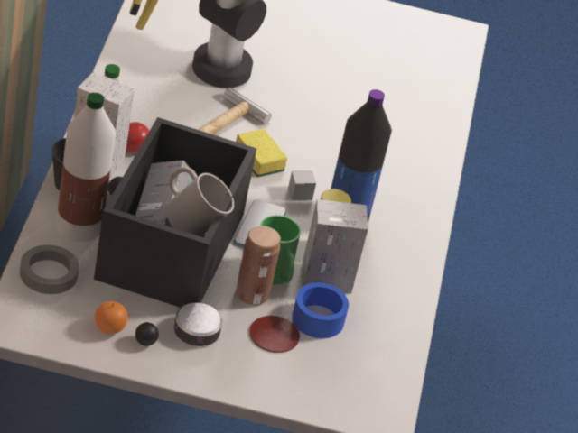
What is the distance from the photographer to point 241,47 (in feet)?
13.624

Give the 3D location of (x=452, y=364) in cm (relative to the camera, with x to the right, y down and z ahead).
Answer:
(39.1, 35.4, 475.9)

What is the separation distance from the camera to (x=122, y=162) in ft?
12.898

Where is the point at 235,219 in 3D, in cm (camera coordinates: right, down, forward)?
(-10.2, 0.6, 378.0)

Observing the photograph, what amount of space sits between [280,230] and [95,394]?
933 mm

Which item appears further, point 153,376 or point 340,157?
point 340,157

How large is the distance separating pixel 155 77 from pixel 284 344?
799 mm

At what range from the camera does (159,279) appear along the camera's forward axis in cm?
362.6

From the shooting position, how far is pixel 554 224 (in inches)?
205.56

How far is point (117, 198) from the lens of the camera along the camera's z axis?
3.595 m

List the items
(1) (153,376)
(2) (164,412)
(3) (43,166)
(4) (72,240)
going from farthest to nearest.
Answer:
(3) (43,166) → (2) (164,412) → (4) (72,240) → (1) (153,376)

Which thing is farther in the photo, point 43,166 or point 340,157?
point 43,166

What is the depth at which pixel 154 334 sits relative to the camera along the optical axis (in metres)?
3.543

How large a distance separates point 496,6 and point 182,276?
2.582 metres

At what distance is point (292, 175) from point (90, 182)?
0.464 m

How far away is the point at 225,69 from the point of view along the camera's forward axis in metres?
4.163

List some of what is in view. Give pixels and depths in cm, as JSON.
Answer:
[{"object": "bottle", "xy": [363, 152], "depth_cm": 375.7}]

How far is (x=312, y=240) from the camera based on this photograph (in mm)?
3681
